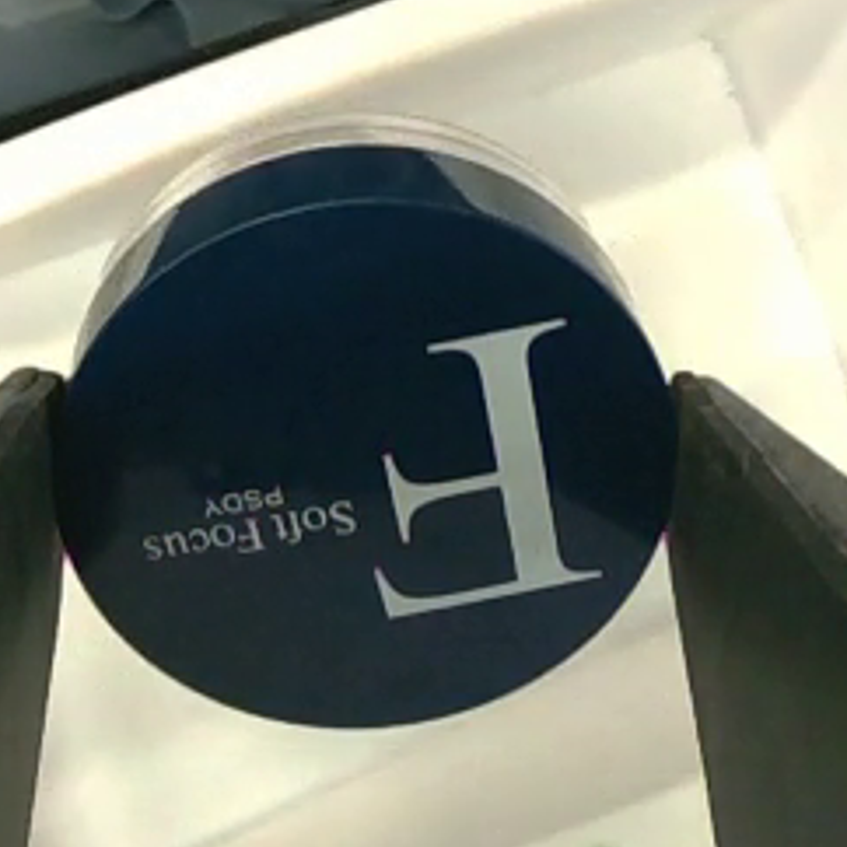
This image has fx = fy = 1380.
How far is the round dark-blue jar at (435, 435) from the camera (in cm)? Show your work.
Actual span ≈ 6.1 cm
Edges: (54, 435), (673, 435)
Apparent span = 673 - 54 = 619 px
Depth = focal length · actual span / apparent span = 1380 · 6.1 / 619 = 13.6 cm
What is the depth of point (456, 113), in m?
0.203
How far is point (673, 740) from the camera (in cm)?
19.0
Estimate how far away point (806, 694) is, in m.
0.098
